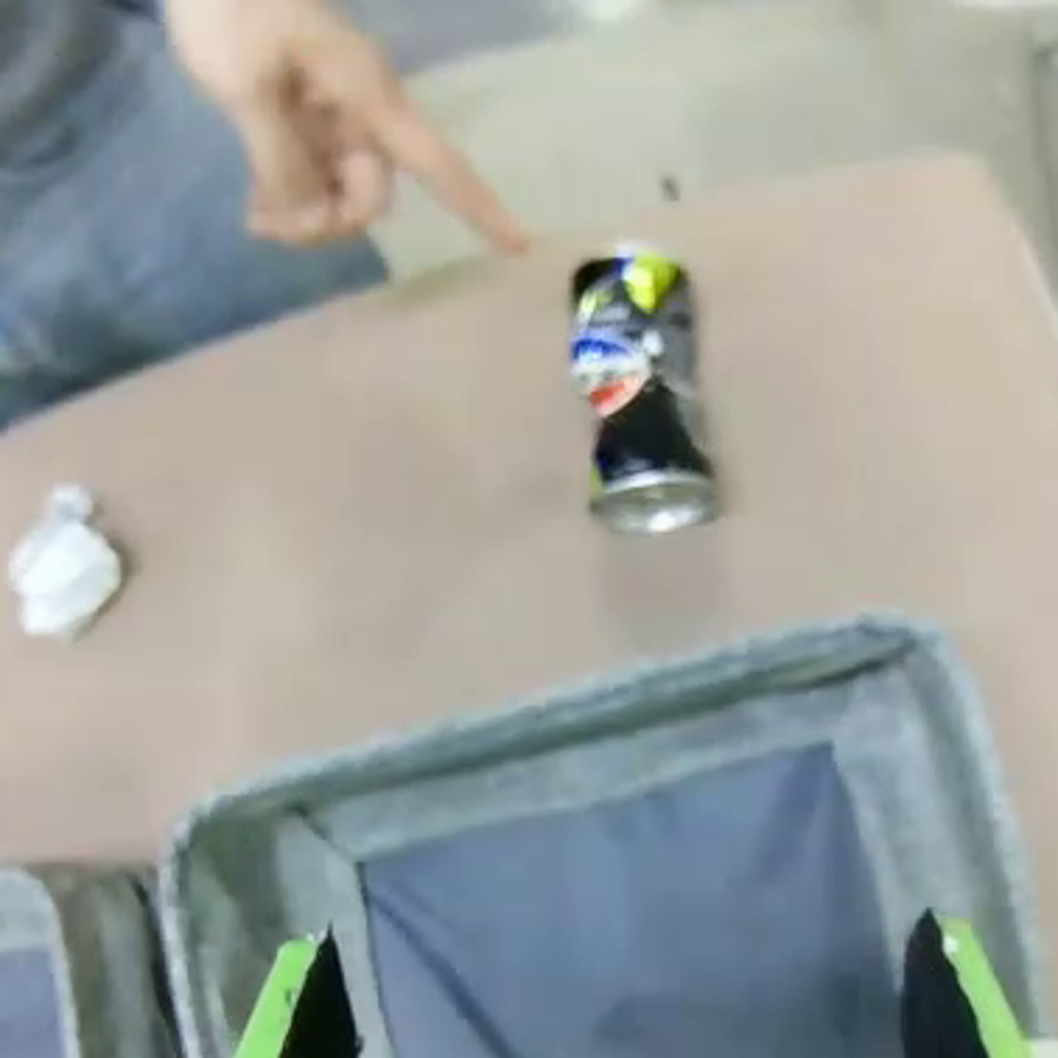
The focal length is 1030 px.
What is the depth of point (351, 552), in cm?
45.5
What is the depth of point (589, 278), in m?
0.400
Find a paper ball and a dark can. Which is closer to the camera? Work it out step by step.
Paper ball: at (65, 563), depth ≈ 44.7 cm
Dark can: at (639, 382), depth ≈ 38.4 cm
Compare the depths: 38.4 < 44.7
Answer: dark can
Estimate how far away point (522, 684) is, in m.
0.425
